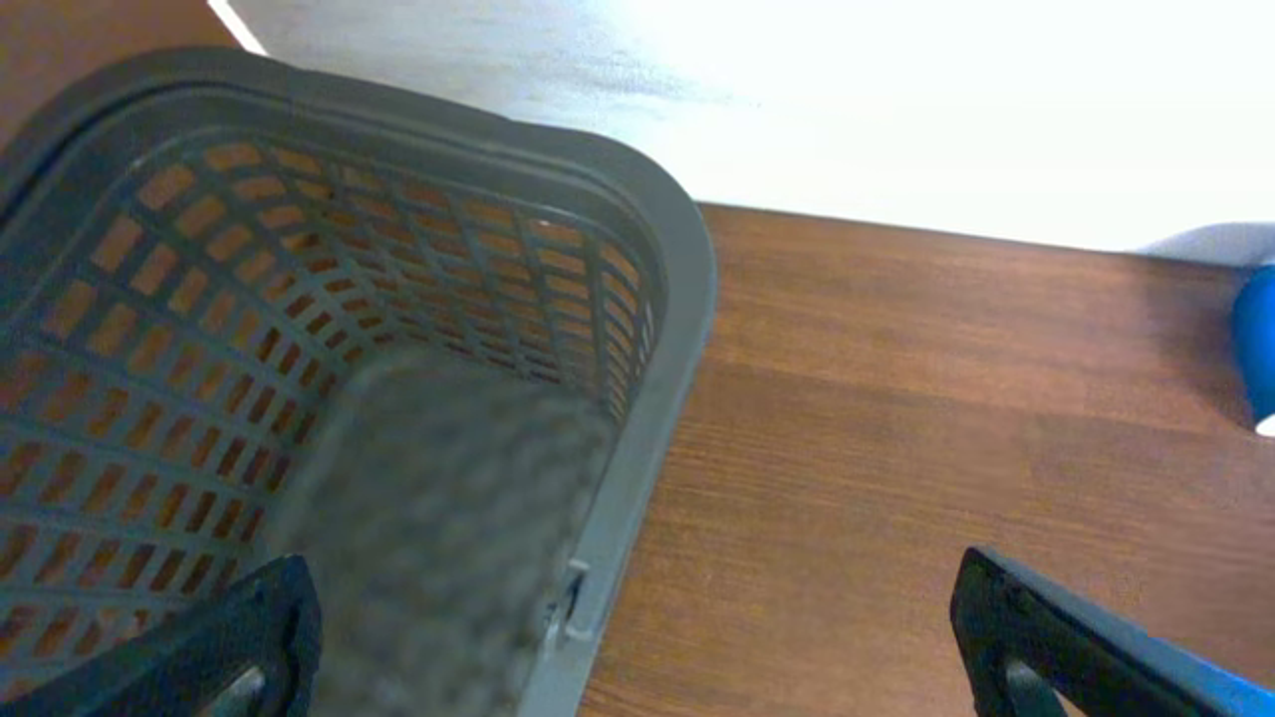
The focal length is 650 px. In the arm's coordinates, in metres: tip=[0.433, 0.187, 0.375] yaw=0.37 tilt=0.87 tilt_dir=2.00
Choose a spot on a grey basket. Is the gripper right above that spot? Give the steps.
Grey basket: pixel (180, 236)
Spot straight below the gripper: (673, 628)
Offset right in the image ~ -0.230 m
Offset up in the image ~ 0.168 m
Image right, in the arm's axes = (cos(yaw), sin(yaw)) = (cos(0.37), sin(0.37)) = (0.932, 0.362)
Image up, in the arm's axes = (-sin(yaw), cos(yaw)) = (-0.362, 0.932)
Move = offset right * image right + offset up * image up = -0.230 * (0.932, 0.362) + 0.168 * (-0.362, 0.932) = (-0.275, 0.073) m
Target = tip + move = (0.433, 0.187) + (-0.275, 0.073) = (0.158, 0.260) m
Length of the move = sqrt((-0.275)**2 + 0.073**2) = 0.285 m
Lined up (within 0.02 m)? 0.285 >= 0.02, so no
